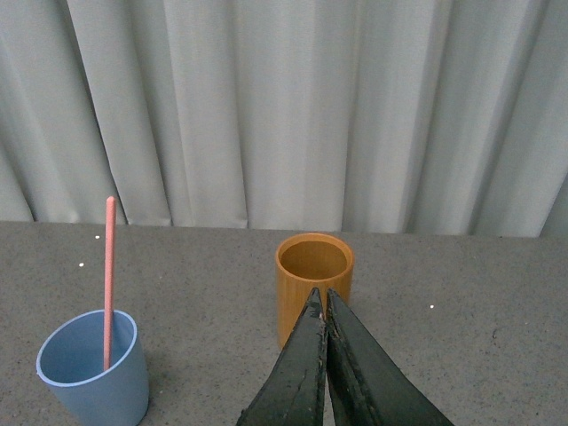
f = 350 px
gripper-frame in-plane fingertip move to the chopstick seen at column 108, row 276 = 0.148 m to the left / 0.111 m down.
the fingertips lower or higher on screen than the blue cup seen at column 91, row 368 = Higher.
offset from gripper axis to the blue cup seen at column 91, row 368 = 0.192 m to the left / 0.222 m down.
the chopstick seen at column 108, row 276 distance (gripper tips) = 0.233 m.
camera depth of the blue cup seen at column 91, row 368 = 0.334 m.
